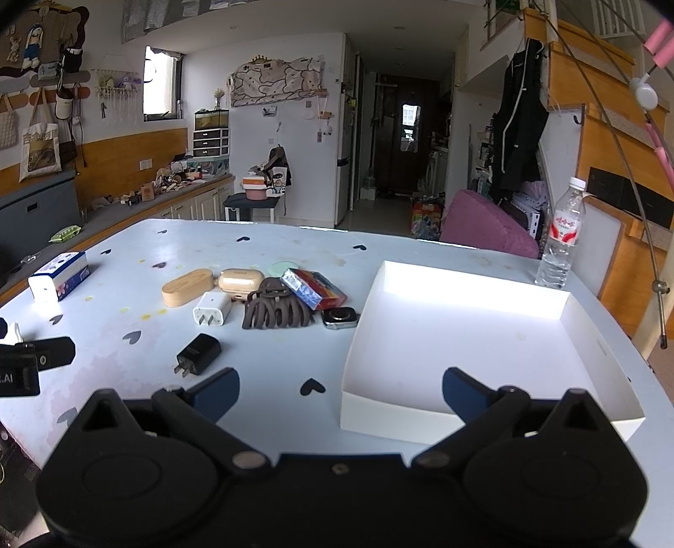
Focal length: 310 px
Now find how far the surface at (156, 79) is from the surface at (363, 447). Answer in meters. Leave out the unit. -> 3.48
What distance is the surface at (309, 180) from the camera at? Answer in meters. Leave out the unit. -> 2.85
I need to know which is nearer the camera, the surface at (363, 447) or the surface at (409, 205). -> surface at (363, 447)
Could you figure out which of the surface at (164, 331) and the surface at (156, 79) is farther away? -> surface at (156, 79)
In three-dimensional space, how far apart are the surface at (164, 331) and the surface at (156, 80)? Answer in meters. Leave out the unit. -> 3.24
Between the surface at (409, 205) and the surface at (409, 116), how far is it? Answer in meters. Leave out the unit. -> 1.38
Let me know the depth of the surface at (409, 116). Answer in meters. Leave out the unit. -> 3.99
